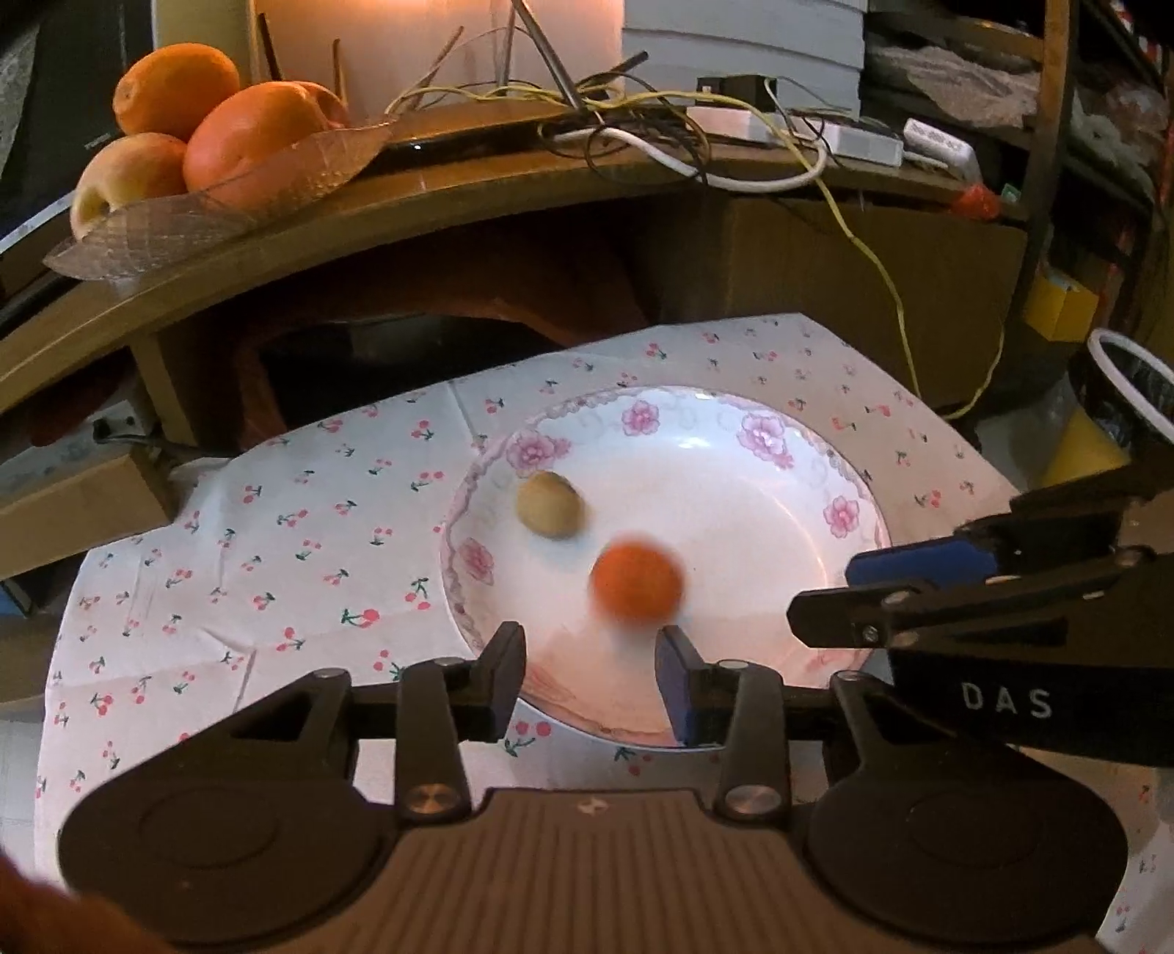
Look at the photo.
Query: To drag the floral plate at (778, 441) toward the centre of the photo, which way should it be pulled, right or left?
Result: left
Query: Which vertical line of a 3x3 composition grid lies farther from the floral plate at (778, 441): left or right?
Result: left
